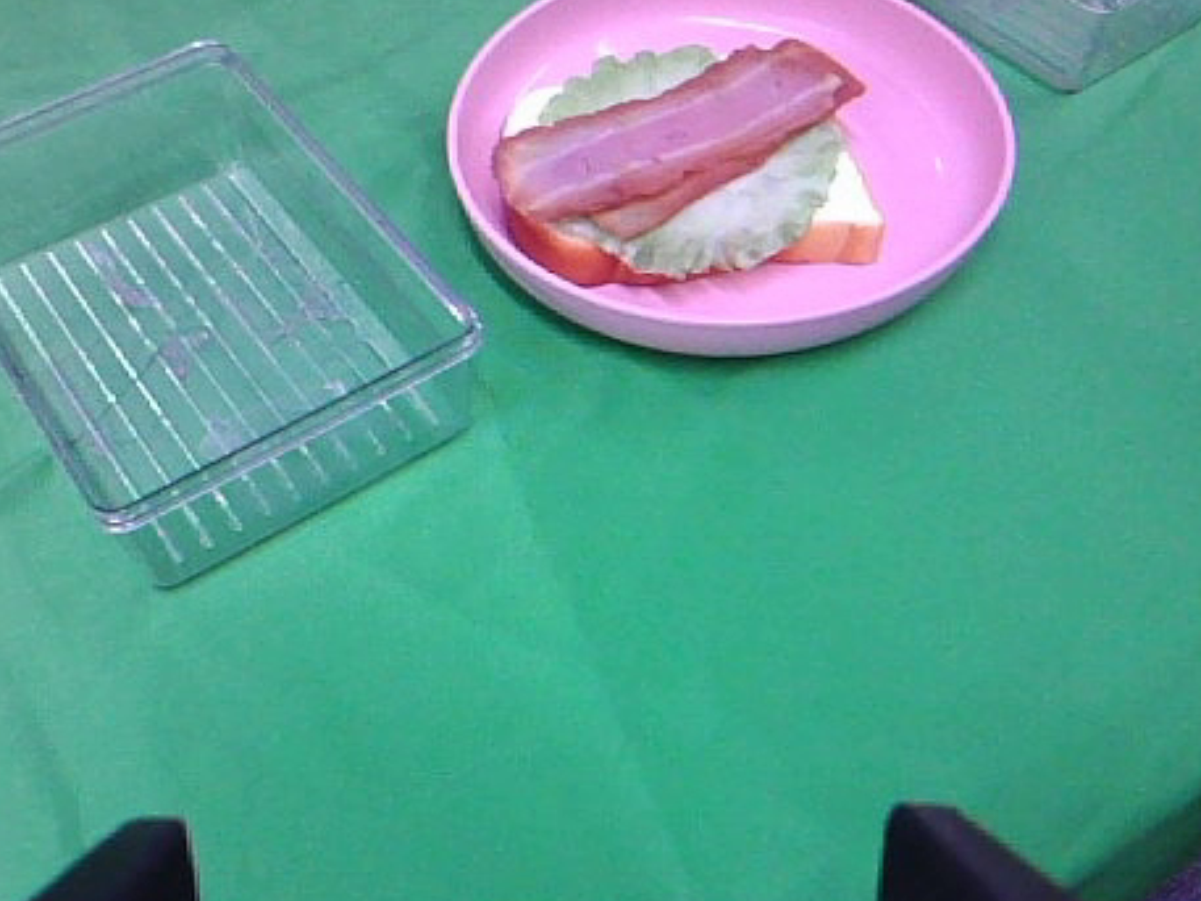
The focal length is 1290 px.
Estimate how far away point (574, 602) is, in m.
0.410
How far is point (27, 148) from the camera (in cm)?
48.1
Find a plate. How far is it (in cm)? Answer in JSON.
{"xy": [931, 132], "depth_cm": 51.1}
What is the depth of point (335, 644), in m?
0.405
